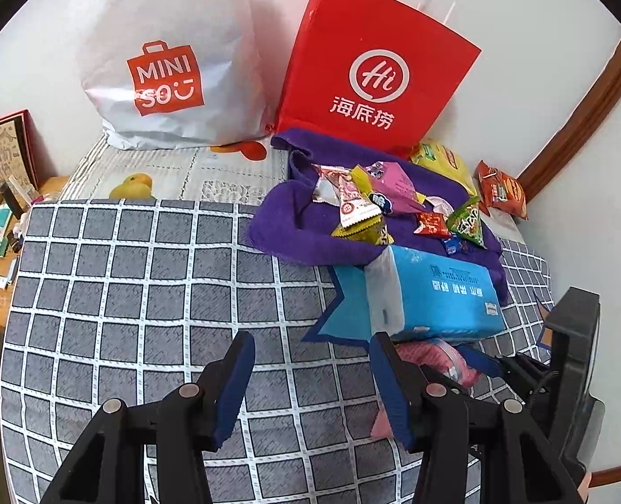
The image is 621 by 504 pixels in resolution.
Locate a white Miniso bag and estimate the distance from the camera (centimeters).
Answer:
(170, 57), 21.6 centimeters

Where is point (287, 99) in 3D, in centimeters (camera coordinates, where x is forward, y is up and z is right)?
(33.9, 21.3, -3.2)

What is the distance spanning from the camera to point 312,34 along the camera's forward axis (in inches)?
10.10

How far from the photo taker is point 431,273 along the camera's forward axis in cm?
24.8

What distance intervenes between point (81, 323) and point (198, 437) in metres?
0.207

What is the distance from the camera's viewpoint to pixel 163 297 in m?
0.215

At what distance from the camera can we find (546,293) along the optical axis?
1.401ft

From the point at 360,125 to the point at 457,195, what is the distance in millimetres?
222

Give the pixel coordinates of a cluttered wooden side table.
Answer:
(1, 235)

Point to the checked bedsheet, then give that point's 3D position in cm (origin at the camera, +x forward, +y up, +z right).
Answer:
[139, 293], at (20.9, -3.5, -15.4)

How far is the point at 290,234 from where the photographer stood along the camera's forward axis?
25.6 cm

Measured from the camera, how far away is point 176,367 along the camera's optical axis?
18.6 centimetres

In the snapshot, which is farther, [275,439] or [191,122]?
[191,122]

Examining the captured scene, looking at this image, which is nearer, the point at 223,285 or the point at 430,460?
the point at 430,460

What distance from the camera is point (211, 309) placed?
0.223m

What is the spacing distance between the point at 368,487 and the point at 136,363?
0.732 feet

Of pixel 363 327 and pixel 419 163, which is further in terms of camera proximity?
pixel 419 163

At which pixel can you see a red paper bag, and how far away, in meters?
(374,71), 0.303 meters

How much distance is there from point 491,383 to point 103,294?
448mm

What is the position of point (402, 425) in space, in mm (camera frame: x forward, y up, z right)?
(66, -51, 28)

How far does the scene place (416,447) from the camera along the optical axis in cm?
5.8

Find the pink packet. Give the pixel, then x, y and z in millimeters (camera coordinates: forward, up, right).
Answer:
(445,357), at (202, -89, 117)
